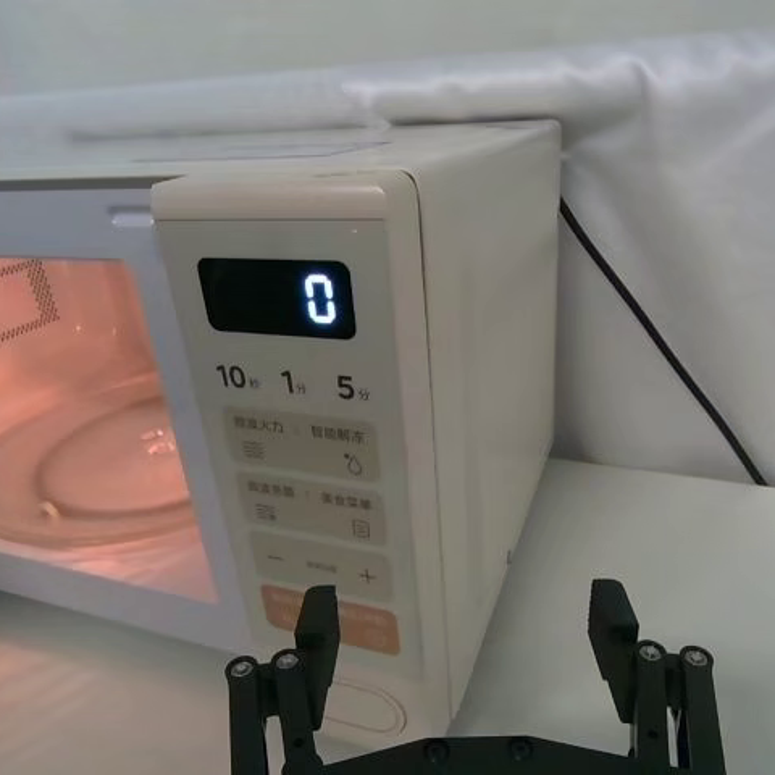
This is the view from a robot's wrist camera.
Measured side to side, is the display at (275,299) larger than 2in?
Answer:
No
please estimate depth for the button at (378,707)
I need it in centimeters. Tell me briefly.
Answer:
The z-distance from the camera to the button at (378,707) is 26.1cm.
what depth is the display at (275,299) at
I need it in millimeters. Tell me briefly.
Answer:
From the viewpoint of this photo, the display at (275,299) is 193mm away.
